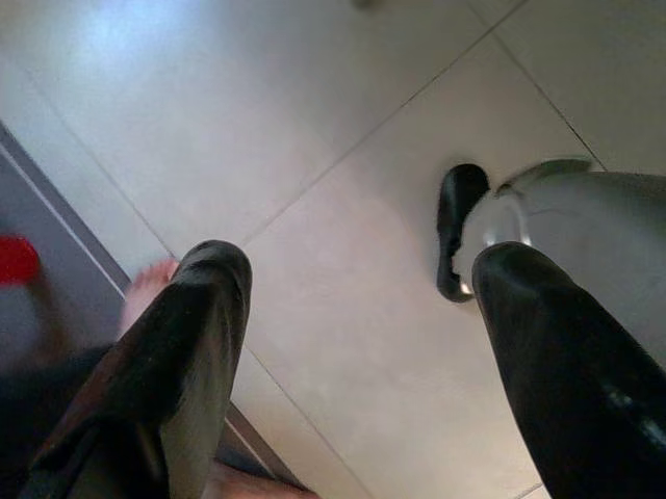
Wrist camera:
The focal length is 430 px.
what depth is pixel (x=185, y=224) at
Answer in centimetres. 63.9 cm.
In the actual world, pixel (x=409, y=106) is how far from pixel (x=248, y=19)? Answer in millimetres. 258 mm.
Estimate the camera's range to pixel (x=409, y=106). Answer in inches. 22.5 in.
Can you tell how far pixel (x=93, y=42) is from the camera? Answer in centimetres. 62.4 cm.
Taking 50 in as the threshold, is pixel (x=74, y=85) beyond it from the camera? No.
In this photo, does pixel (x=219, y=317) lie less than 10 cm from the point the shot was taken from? Yes.
